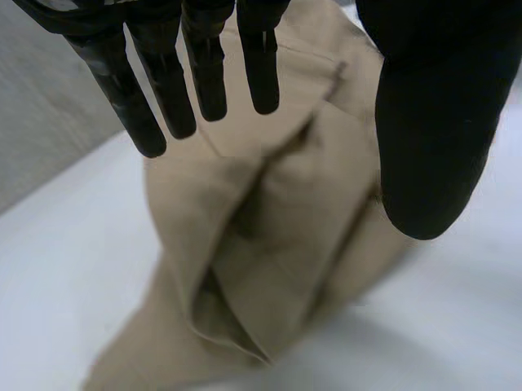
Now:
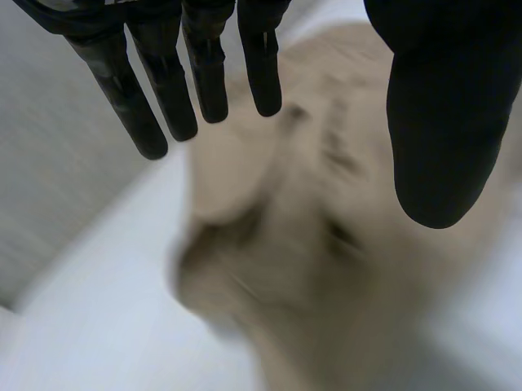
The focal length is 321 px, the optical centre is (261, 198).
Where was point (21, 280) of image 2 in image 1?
out of view
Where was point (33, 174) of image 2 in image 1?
out of view
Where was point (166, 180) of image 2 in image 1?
[33, 218]
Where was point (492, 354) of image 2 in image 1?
out of view
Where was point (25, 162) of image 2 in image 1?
out of view
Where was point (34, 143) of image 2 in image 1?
out of view
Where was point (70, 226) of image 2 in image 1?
out of view
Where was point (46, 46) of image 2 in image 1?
out of view
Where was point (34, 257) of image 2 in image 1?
out of view
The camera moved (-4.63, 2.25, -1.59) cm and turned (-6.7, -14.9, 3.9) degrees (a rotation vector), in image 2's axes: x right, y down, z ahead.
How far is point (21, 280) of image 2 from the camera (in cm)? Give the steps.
In image 1: out of view, so can't triangulate
Estimated depth ≈ 66.3 cm
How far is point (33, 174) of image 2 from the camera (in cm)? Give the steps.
In image 1: out of view, so can't triangulate
Estimated depth ≈ 62.7 cm
